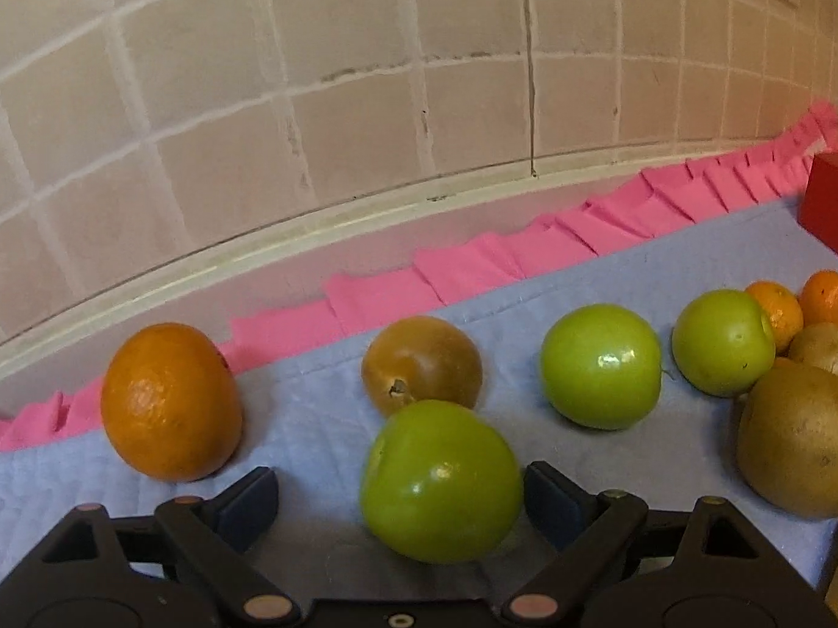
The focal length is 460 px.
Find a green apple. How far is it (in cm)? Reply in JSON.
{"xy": [440, 488], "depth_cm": 11.8}
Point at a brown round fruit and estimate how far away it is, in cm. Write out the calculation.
Position in the image: (420, 358)
Edge pixels: (361, 370), (480, 358)
Span in pixels = √((480 − 361)² + (370 − 358)²) = 120 px
Real span ≈ 4.5 cm
Distance from the camera = focal length × real span / span in pixels = 460 × 4.5 / 120 = 17.2 cm
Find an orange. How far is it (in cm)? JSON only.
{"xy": [169, 397], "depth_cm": 13.4}
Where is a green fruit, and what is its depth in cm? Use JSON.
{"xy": [721, 333], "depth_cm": 14.5}
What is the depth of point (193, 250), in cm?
23.6
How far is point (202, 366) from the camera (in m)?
0.144
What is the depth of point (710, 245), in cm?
23.7
